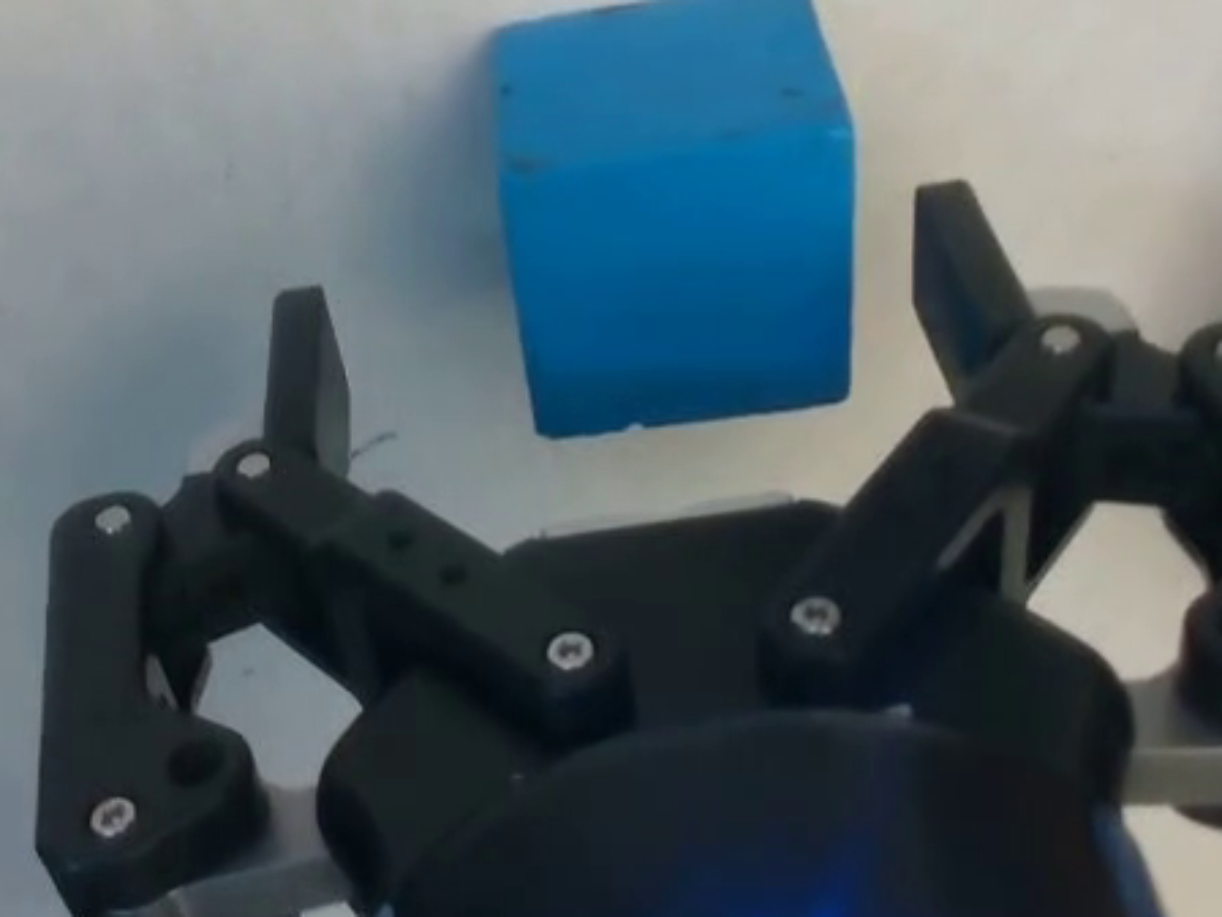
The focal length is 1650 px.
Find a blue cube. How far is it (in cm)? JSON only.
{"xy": [673, 202], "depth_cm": 23.7}
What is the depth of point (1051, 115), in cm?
28.1
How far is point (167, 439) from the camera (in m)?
0.331
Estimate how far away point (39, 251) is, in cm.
30.3
